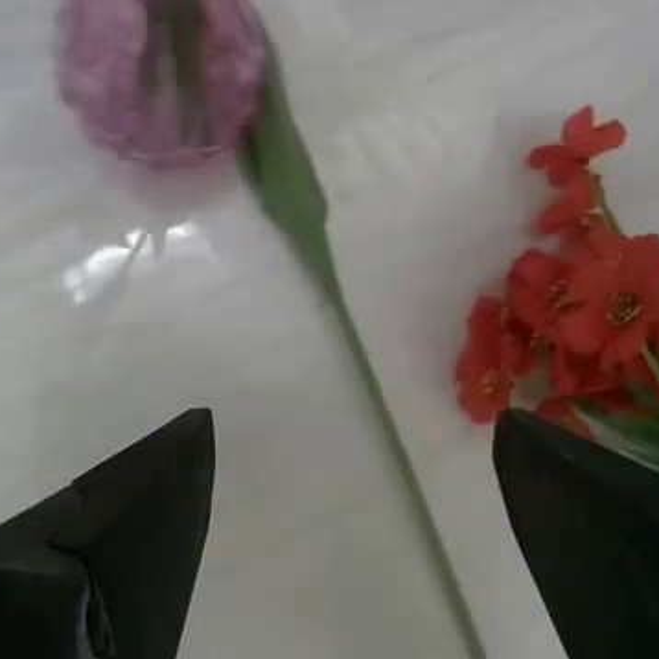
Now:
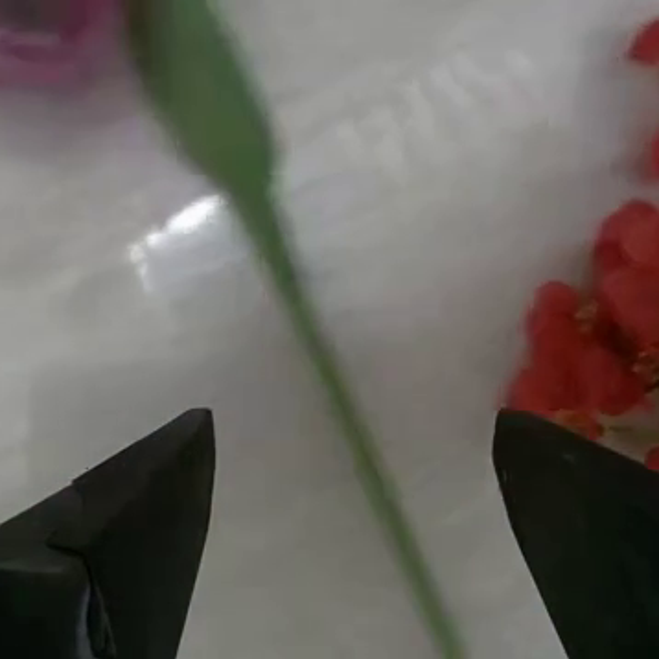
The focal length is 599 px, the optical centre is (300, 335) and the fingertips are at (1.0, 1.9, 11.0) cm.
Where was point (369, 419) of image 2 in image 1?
[377, 380]
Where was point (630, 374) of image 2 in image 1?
[527, 350]
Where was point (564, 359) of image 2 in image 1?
[491, 343]
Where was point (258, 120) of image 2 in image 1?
[316, 195]
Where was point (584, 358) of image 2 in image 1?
[501, 341]
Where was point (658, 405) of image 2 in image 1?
[541, 367]
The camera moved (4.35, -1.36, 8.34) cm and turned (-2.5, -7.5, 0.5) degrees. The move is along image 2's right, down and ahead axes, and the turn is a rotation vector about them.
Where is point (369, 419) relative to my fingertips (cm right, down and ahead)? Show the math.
Match in image 1: (377, 380)
Lens distortion: small
Corrected for the turn = (377, 380) rotated by (2.5, 7.5, -0.5) degrees = (459, 354)
Parallax in x = 459 - 369 = 90 px
Pixels from centre = 459 - 300 = 159 px
Depth = (focal length * move right - pixels from centre * move ahead) / parallax = (599 * 4.35 - 159 * 8.34) / 90 = (2605.65 - 1326.06) / 90 = 1279.59 / 90 = 14.2 cm
Right of the camera = (x - centre x) * depth / focal length = (369 - 300) * 14.2 / 599 = 1.6 cm
Down from the camera = (y - centre y) * depth / focal length = (419 - 335) * 14.2 / 599 = 2.0 cm
From the fingertips = (right, down, depth) - fingertips = (1.6, 2.0, 14.2) - (1.0, 1.9, 11.0) = (0.6, 0.1, 3.2) cm
Between the fingers? no
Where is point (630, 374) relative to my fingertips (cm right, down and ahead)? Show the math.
Match in image 1: (527, 350)
Lens distortion: small
Corrected for the turn = (527, 350) rotated by (2.5, 7.5, -0.5) degrees = (622, 321)
Parallax in y = 321 - 374 = -53 px
Pixels from centre = 321 - 335 = -14 px
Depth = (focal length * move down - pixels from centre * move ahead) / parallax = (599 * (-1.36) - (-14) * 8.34) / (-53) = (-814.64 - (-116.76)) / (-53) = -697.88 / (-53) = 13.2 cm
Right of the camera = (x - centre x) * depth / focal length = (630 - 300) * 13.2 / 599 = 7.3 cm
Down from the camera = (y - centre y) * depth / focal length = (374 - 335) * 13.2 / 599 = 0.9 cm
From the fingertips = (right, down, depth) - fingertips = (7.3, 0.9, 13.2) - (1.0, 1.9, 11.0) = (6.3, -1.0, 2.2) cm
Between the fingers? no
